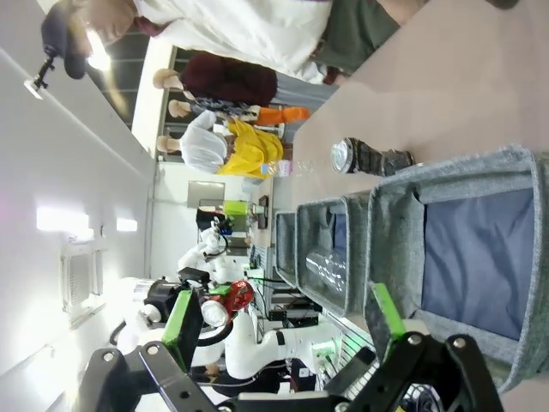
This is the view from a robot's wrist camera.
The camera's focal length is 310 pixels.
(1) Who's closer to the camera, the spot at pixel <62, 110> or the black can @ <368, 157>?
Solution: the black can @ <368, 157>
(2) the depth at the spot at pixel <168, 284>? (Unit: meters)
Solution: The depth is 0.58 meters.
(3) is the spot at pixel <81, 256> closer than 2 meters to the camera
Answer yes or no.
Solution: No.
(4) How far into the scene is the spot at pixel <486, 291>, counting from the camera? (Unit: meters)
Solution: About 0.30 meters from the camera.
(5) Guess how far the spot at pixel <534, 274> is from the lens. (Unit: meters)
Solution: Roughly 0.17 meters from the viewpoint.
